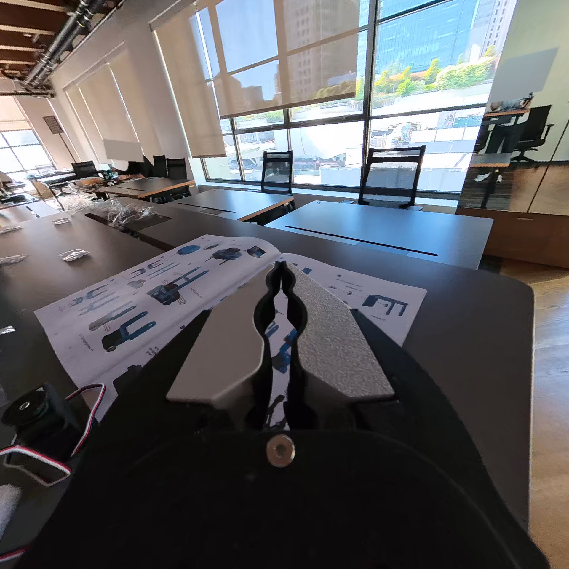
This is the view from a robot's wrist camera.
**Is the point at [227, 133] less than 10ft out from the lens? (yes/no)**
no

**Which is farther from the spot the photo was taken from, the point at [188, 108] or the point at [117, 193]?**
the point at [188, 108]

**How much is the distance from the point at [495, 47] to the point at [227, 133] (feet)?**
12.2ft

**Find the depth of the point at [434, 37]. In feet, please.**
7.3ft

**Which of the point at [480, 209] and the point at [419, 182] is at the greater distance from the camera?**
the point at [419, 182]

